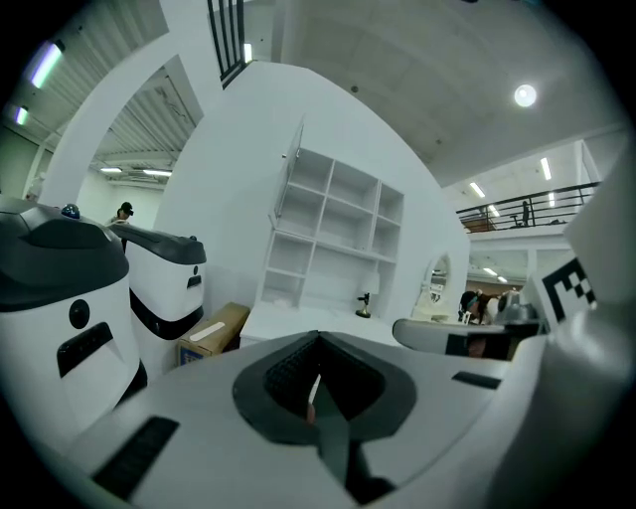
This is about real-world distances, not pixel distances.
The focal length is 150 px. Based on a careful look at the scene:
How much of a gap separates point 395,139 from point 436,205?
1051mm

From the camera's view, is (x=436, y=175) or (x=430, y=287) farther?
(x=436, y=175)

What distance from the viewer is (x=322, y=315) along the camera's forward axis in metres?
1.068

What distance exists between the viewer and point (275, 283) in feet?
3.911

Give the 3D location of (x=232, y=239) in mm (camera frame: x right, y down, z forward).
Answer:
(-706, -135, 1141)

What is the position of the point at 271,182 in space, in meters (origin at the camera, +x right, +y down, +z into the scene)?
(-0.405, -0.648, 1.224)

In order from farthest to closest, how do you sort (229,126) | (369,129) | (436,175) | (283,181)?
(436,175), (369,129), (229,126), (283,181)

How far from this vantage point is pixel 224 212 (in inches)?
44.37

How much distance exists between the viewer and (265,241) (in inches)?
47.37

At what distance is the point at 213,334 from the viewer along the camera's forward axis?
1.923 ft

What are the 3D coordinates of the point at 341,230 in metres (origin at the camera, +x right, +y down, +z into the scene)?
(0.214, -0.227, 1.326)

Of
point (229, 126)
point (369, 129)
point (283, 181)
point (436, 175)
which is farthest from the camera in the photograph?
point (436, 175)

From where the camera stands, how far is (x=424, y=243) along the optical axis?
1.584 m

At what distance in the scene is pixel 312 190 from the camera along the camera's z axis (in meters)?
1.006

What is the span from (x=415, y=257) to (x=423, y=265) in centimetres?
17.4

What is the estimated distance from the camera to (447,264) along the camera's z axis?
1.651 metres

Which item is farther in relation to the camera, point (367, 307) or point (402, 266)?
point (402, 266)

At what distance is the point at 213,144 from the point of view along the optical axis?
1095 millimetres

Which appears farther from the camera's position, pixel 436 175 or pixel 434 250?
pixel 436 175

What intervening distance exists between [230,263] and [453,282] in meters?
2.762

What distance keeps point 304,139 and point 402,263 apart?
1.644 meters

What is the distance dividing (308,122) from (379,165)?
901mm

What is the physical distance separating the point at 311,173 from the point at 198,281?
122.9 centimetres
